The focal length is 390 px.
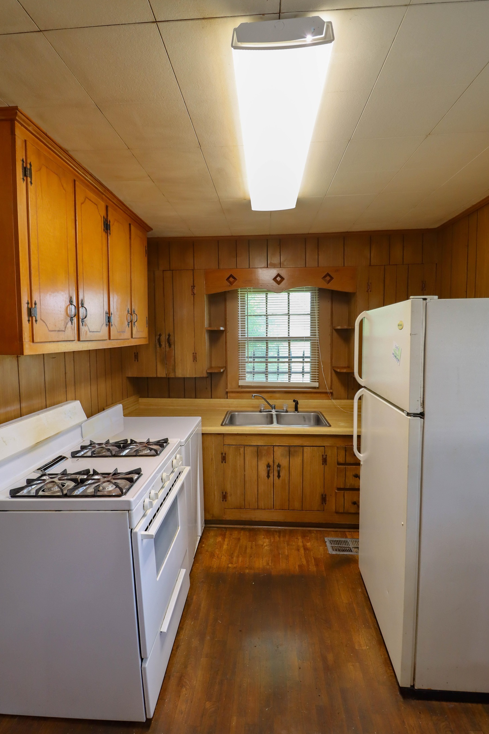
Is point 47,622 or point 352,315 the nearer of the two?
point 47,622

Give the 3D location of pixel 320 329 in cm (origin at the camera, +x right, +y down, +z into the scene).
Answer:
(71, -36, 364)

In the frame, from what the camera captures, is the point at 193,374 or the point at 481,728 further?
the point at 193,374

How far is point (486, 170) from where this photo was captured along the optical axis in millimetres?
2033

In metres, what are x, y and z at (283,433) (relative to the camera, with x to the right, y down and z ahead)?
(0.30, 0.53, 3.07)

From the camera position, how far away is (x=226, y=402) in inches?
145

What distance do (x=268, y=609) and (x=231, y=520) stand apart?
984 millimetres

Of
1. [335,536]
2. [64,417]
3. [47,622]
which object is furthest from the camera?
[335,536]

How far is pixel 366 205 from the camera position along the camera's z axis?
263cm

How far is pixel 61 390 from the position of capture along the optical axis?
2428mm

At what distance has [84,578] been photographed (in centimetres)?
151

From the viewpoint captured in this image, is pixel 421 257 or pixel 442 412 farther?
pixel 421 257

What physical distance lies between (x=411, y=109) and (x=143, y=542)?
6.45 ft

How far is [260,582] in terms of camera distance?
8.13ft

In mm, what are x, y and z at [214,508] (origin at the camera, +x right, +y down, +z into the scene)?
(-251, 1157, 3181)

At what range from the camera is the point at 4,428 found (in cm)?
173

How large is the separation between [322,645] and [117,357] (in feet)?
8.45

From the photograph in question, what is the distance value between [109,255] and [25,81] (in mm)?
1177

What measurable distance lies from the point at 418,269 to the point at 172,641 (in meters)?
3.27

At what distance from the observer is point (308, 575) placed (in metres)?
2.55

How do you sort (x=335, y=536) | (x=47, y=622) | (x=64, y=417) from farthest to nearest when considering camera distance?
(x=335, y=536) → (x=64, y=417) → (x=47, y=622)

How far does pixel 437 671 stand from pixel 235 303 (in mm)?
2931

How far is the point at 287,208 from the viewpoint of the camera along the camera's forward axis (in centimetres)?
220
